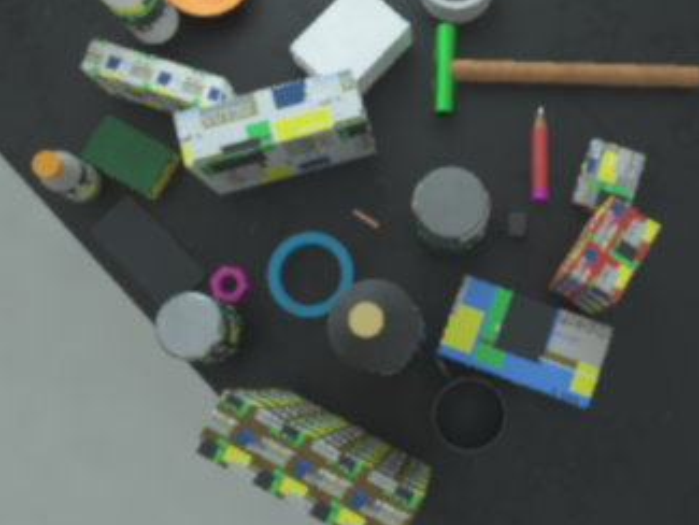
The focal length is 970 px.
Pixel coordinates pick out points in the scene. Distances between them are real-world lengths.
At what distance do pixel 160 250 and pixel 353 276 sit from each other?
0.237m

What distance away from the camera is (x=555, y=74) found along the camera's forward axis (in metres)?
1.166

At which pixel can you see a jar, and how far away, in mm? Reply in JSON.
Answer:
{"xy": [450, 209], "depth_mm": 1074}

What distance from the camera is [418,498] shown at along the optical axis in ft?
2.795

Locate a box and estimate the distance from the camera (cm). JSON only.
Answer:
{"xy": [153, 78], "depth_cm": 113.9}

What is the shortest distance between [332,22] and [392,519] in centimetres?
60.3

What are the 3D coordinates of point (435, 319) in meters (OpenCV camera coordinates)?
(0.104, 0.068, 1.170)

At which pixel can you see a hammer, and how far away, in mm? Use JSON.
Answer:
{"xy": [538, 72], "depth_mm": 1168}

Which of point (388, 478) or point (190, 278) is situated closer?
point (388, 478)

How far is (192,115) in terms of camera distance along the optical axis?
107.0 centimetres

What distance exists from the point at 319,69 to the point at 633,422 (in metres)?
0.559

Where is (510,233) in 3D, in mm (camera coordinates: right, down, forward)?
(193, -35, 1155)

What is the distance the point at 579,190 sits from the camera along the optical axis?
44.98 inches

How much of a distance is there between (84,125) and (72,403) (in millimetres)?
811

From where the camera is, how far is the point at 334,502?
0.859 meters

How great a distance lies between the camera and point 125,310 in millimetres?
1915

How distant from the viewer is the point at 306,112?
41.62 inches

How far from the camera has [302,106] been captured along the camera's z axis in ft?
3.473

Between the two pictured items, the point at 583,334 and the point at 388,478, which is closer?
the point at 388,478
